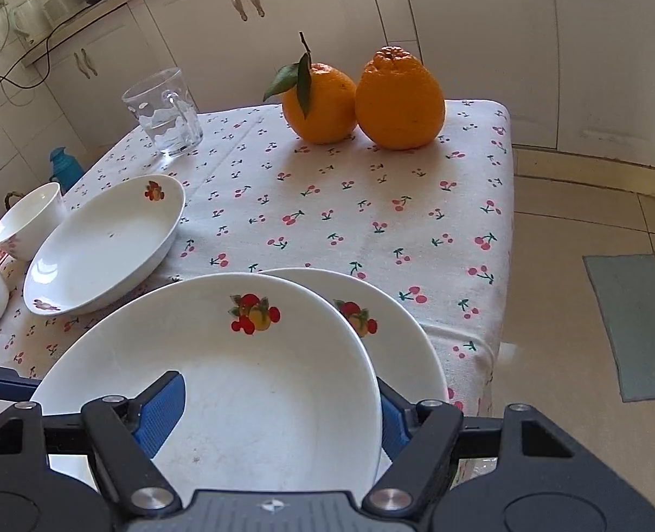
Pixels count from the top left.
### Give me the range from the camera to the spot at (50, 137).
Approximately 61.6in.

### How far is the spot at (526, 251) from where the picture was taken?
Approximately 36.4in.

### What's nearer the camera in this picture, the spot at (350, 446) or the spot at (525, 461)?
The spot at (525, 461).

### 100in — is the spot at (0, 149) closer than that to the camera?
Yep.

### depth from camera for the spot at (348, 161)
Approximately 14.3in.

